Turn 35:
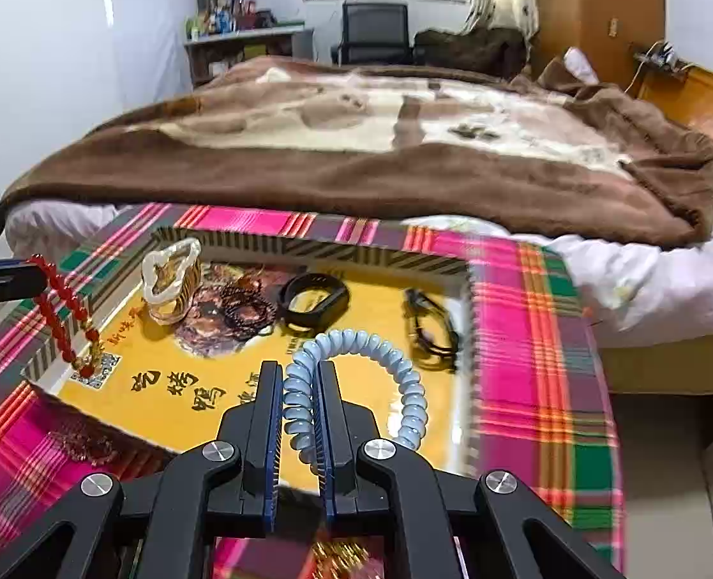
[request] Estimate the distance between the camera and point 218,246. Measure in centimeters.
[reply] around 39.2cm
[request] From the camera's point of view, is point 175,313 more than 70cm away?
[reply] no
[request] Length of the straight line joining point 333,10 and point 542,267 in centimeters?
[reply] around 254.2cm
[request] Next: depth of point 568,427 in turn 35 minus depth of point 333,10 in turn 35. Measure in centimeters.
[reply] around -189.3cm
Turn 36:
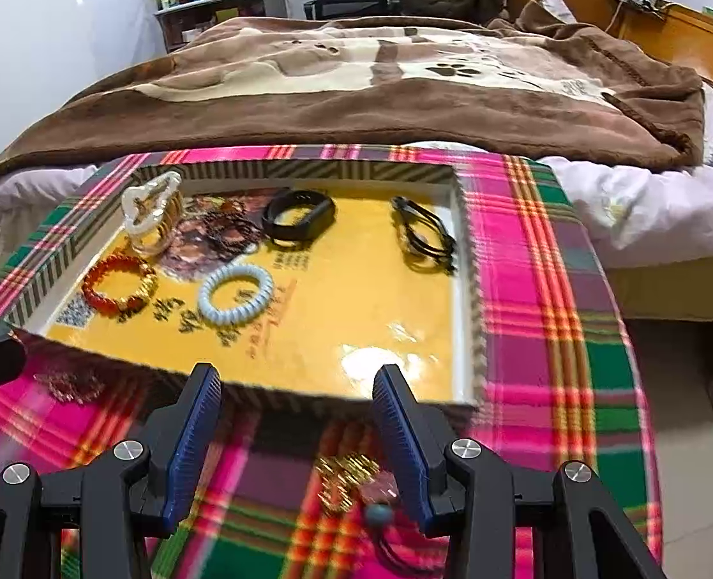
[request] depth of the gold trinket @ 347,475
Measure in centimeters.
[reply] around 18.0cm
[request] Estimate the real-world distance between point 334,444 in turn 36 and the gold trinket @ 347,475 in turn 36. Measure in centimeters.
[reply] around 2.1cm
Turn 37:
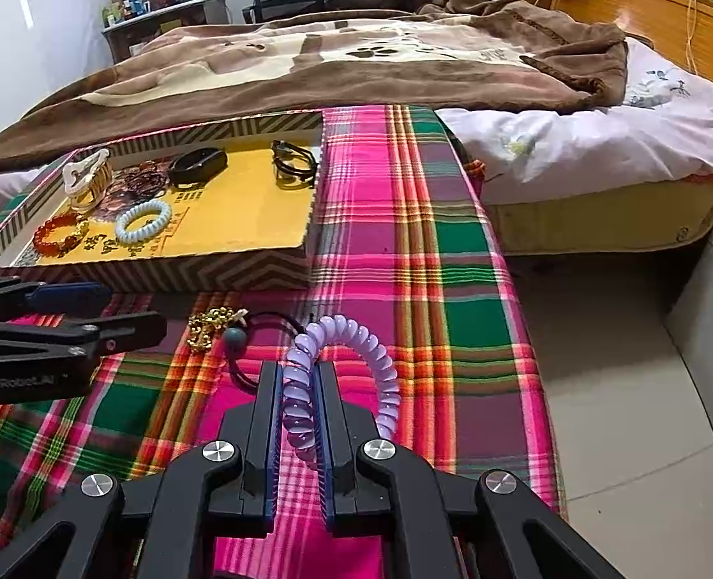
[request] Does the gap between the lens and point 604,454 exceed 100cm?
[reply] no
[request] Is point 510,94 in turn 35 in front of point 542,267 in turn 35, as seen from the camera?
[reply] no
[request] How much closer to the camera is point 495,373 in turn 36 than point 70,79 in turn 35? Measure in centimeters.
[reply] 97.0cm
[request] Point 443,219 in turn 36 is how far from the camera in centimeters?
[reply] around 32.9cm
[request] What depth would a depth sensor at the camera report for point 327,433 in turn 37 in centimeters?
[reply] around 8.6cm
